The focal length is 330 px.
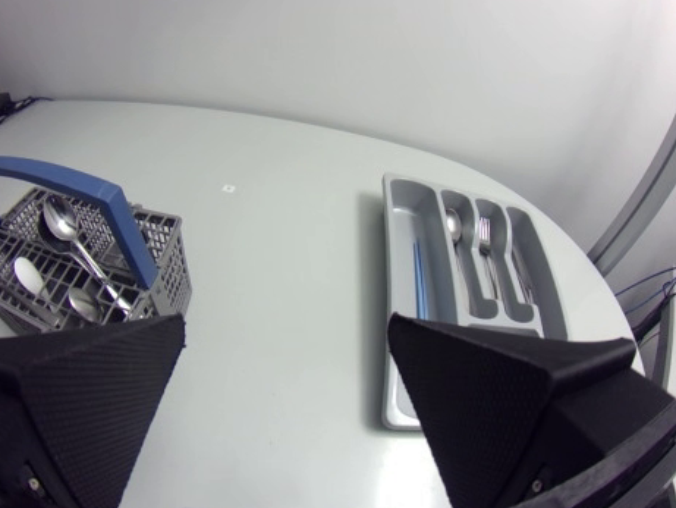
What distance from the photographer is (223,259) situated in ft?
1.336

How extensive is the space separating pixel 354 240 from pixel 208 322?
0.230m

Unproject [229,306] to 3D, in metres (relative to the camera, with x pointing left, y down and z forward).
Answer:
(0.123, 0.061, 0.366)

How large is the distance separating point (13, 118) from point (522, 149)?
4.491ft

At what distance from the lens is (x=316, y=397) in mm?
319

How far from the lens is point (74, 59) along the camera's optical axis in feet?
1.805

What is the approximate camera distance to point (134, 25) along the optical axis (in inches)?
20.02

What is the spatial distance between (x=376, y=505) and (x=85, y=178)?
1.200 ft

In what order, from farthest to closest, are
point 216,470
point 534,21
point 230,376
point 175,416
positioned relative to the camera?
point 534,21 → point 230,376 → point 175,416 → point 216,470

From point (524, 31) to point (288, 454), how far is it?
78.3 centimetres

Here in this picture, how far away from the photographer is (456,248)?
501 millimetres

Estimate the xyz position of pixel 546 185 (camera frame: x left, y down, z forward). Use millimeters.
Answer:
(-555, -167, 742)

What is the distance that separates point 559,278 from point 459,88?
1.381ft

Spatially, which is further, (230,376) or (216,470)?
(230,376)

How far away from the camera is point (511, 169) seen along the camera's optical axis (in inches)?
28.61

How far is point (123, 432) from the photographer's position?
65 mm

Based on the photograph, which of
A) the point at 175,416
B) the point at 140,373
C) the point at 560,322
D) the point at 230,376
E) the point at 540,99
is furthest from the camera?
the point at 540,99

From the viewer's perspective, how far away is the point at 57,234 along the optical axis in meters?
0.199

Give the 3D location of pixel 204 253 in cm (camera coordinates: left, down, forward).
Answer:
(17.1, 0.0, 40.7)

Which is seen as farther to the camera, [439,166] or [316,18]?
[439,166]

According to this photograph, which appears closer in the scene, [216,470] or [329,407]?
[216,470]

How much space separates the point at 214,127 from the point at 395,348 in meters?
0.636

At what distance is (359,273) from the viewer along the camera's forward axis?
437 mm
